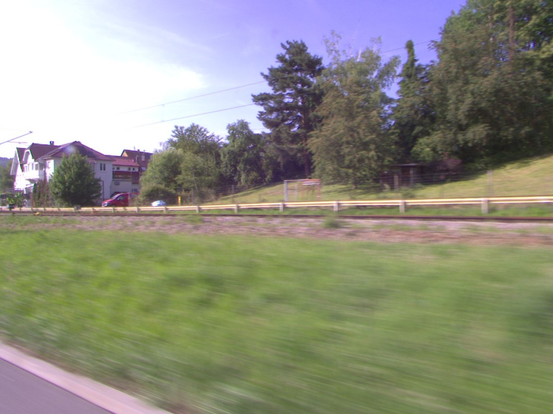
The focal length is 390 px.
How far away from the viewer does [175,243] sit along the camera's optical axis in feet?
28.8

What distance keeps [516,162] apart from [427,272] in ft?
119

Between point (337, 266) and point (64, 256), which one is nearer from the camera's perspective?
point (337, 266)

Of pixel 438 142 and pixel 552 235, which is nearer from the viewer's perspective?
pixel 552 235

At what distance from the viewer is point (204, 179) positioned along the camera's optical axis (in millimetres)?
50286

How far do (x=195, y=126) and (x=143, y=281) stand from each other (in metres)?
58.3

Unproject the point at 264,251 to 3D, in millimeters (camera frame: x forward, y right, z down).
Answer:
(7656, -215, 842)

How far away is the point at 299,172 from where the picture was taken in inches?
2191

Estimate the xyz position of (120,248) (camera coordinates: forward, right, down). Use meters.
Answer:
(8.76, -3.37, 0.86)

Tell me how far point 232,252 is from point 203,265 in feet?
5.77

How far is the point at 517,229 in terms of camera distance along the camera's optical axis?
9.21m

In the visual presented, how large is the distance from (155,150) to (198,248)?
50807mm

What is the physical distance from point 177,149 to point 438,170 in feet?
132

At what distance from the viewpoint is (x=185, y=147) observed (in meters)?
61.6

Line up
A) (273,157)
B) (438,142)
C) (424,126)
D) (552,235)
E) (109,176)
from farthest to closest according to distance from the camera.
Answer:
(109,176) > (273,157) > (424,126) > (438,142) > (552,235)

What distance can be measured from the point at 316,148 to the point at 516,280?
33.1 meters

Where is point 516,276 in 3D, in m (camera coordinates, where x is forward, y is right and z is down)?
(5.03, 3.27, 0.91)

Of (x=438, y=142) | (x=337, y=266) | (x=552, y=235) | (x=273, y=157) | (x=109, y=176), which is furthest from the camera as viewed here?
(x=109, y=176)

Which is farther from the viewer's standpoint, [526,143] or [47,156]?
[47,156]

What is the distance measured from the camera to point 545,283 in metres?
4.55

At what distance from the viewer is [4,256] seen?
9.89 meters

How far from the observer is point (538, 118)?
1665 inches

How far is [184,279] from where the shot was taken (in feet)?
19.6
